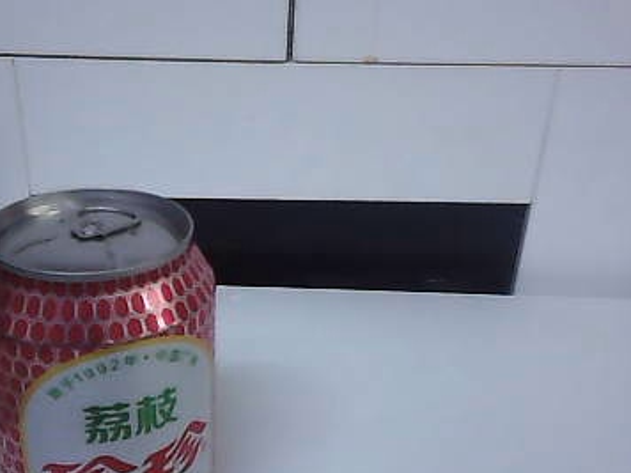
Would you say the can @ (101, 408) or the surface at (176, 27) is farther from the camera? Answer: The surface at (176, 27).
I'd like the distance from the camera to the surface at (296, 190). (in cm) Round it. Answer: About 40 centimetres.
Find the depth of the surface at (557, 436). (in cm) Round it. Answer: About 32 centimetres.
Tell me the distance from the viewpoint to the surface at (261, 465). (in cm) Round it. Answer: About 29 centimetres.
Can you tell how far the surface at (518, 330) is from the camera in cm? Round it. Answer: About 39 centimetres.
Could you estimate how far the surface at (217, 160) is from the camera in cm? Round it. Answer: About 39 centimetres.
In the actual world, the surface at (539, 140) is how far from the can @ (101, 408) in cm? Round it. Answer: About 27 centimetres.
